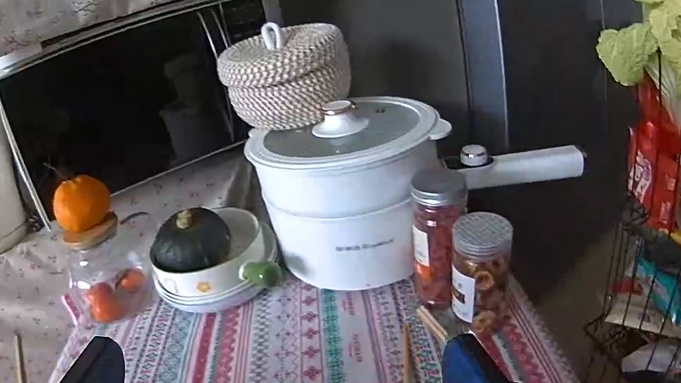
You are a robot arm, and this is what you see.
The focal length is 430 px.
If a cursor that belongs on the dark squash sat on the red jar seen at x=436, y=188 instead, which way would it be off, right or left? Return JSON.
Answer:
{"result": "right"}
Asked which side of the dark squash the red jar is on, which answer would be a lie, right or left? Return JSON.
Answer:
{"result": "left"}
